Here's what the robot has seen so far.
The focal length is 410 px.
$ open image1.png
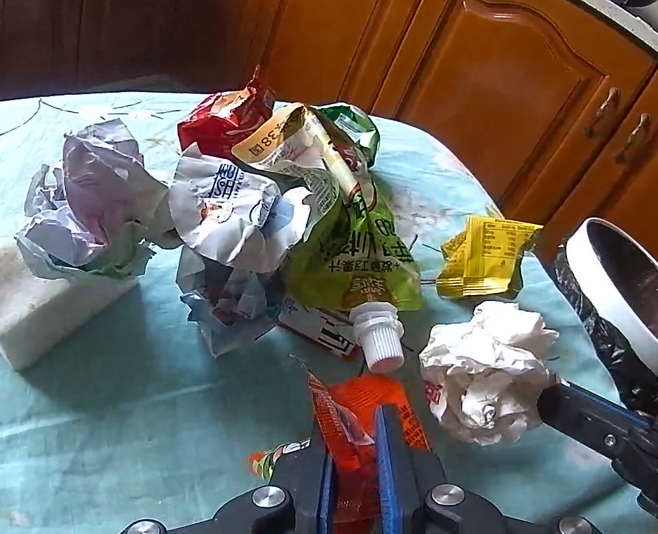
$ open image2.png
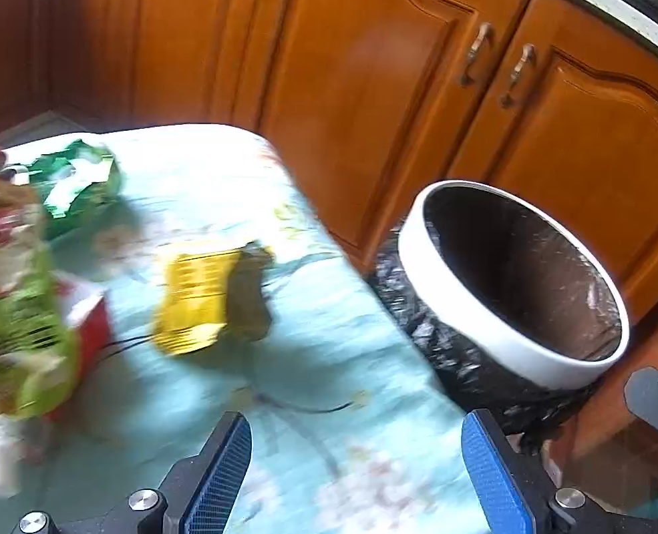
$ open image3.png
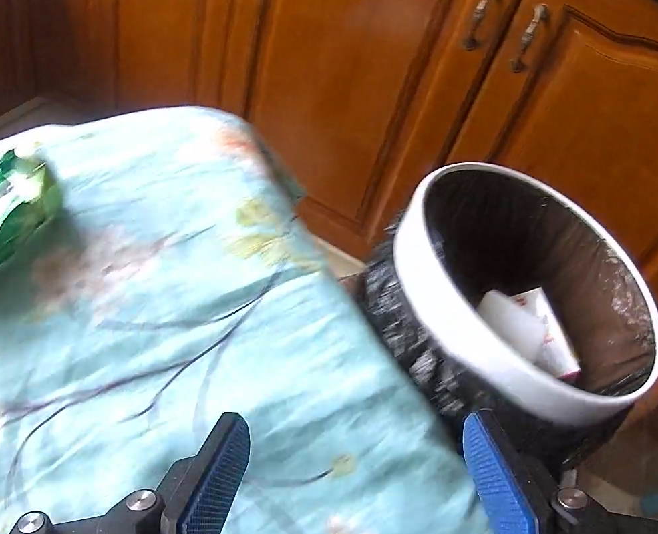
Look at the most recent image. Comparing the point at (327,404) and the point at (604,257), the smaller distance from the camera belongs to the point at (327,404).
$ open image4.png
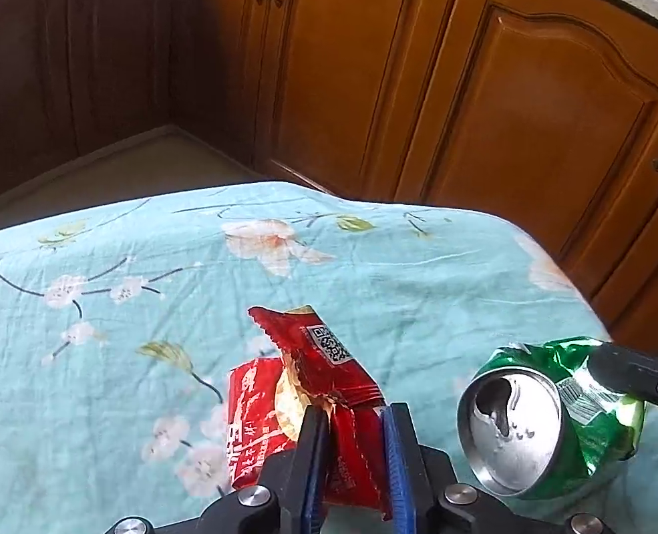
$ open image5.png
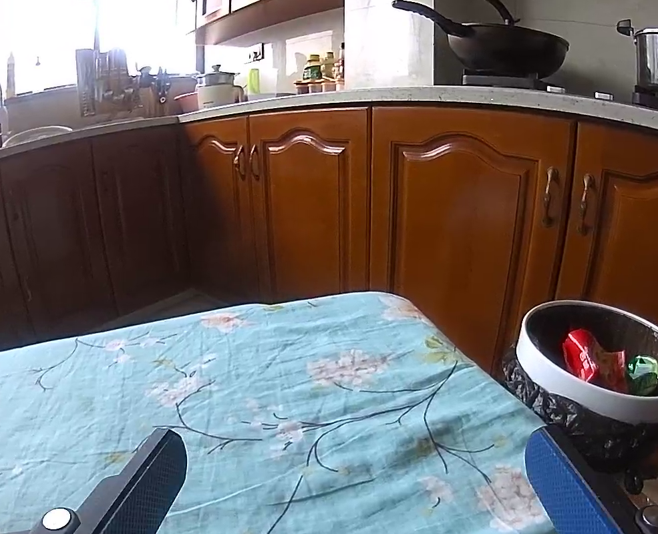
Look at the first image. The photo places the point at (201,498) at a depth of 15 cm.
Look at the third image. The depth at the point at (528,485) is 7 cm.
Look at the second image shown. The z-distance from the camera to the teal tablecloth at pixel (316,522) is 15 cm.
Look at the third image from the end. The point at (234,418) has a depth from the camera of 11 cm.
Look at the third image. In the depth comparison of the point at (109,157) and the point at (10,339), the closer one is the point at (10,339).
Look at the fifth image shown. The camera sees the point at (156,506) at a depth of 8 cm.
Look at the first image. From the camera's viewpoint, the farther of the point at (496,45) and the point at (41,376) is the point at (496,45).
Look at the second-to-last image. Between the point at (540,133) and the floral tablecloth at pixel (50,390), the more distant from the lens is the point at (540,133).
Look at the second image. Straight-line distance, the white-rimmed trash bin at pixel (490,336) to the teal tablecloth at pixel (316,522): 14 cm.
